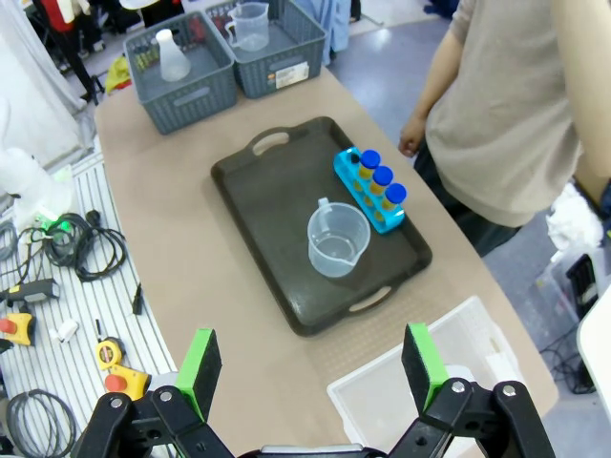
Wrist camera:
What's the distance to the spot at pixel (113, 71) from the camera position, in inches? Around 67.8 inches.
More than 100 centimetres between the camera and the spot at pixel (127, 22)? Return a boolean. true
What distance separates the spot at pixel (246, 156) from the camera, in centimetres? It's about 70.1 centimetres away.
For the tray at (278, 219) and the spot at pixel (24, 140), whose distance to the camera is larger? My answer is the spot at pixel (24, 140).
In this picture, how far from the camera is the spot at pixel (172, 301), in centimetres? Its depth is about 59.9 centimetres.
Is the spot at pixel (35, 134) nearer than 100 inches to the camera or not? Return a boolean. true
